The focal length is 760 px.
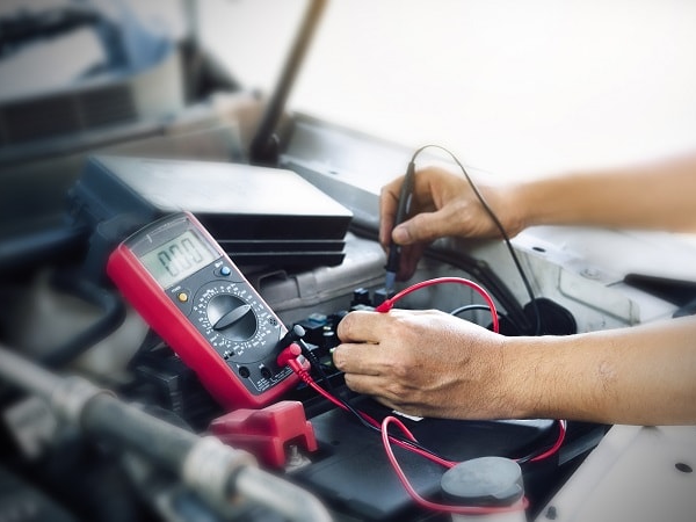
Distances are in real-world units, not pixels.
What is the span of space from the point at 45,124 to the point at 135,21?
0.45m

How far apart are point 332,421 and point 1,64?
41.1 inches

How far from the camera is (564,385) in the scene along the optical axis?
78cm

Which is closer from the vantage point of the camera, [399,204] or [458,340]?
[458,340]

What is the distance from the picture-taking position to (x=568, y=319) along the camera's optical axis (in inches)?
40.7

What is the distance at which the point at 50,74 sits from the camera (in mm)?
1548

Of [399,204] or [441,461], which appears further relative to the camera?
[399,204]

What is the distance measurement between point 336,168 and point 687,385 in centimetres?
86

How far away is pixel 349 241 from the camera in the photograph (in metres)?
1.22

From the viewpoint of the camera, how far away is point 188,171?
113 cm

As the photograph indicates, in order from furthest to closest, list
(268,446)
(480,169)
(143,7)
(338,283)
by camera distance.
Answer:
(143,7) → (480,169) → (338,283) → (268,446)

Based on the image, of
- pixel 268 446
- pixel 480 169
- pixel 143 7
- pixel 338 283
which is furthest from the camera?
pixel 143 7

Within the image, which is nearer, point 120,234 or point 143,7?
point 120,234

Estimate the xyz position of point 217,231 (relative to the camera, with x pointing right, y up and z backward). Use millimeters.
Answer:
(-165, 37, -967)

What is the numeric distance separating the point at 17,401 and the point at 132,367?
1.17 feet

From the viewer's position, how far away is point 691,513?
684 mm

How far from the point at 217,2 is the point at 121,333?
1.51 m

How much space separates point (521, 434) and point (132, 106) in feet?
3.61

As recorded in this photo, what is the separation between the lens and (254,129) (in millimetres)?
1689

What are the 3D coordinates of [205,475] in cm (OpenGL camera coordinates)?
(-8, -12, -43)

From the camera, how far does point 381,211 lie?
1.18m

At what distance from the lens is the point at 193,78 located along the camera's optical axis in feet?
6.38

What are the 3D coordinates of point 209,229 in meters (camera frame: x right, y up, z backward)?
(-0.17, 0.04, -0.96)
